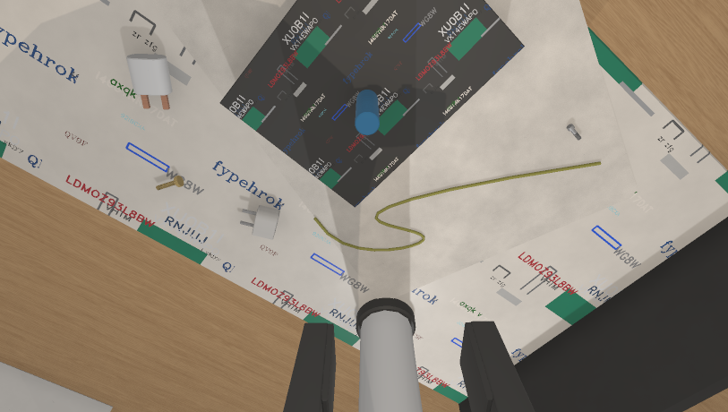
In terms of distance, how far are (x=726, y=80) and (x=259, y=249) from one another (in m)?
1.381

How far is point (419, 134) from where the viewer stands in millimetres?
449

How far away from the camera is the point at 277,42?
1.325 ft

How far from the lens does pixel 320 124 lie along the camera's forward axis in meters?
0.444

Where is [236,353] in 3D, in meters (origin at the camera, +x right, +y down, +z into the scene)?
(-0.530, 0.612, 1.830)

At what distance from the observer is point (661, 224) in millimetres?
588

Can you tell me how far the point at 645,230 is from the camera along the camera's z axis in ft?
1.947

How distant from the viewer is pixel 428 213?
580 mm

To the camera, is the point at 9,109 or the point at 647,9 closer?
the point at 9,109

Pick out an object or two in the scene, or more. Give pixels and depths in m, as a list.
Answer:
- bolt (573,131): 0.514 m
- box (379,55): 0.410 m
- plug (149,77): 0.467 m
- cylinder (367,113): 0.370 m

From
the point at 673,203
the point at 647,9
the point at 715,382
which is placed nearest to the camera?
the point at 715,382

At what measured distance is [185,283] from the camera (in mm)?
1635

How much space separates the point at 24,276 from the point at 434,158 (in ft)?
5.746

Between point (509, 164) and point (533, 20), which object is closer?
point (533, 20)

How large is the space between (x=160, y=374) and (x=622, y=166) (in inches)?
77.66

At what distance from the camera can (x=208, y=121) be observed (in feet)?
1.695

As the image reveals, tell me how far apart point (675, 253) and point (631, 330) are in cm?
12.6

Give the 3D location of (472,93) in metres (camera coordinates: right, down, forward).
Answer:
(0.104, -0.109, 0.427)
